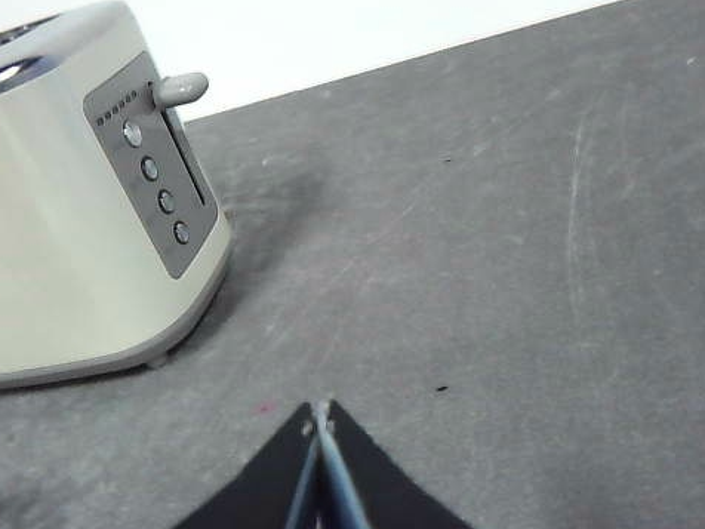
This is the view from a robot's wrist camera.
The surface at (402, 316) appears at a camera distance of 36.3 centimetres.
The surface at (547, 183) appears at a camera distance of 43.6 centimetres.
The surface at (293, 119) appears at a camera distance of 69.8 centimetres.
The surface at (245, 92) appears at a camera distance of 78.1 centimetres.
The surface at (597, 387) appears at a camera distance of 28.3 centimetres.
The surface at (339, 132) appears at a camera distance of 62.8 centimetres.
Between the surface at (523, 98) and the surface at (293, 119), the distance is 24.3 centimetres.
